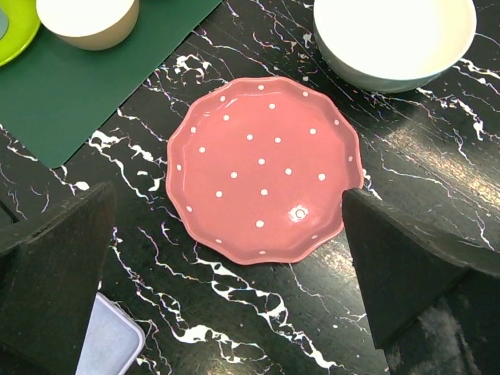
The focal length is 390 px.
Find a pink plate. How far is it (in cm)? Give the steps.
Pixel: (265, 151)
Endpoints: (167, 172), (361, 167)
Span in pixels = √((361 - 167)² + (172 - 167)²) = 194 px
Real span ≈ 19.2 cm
Depth = focal length × real span / span in pixels = 390 × 19.2 / 194 = 38.6 cm
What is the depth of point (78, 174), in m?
0.425
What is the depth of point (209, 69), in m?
0.458
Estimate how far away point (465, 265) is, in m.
0.076
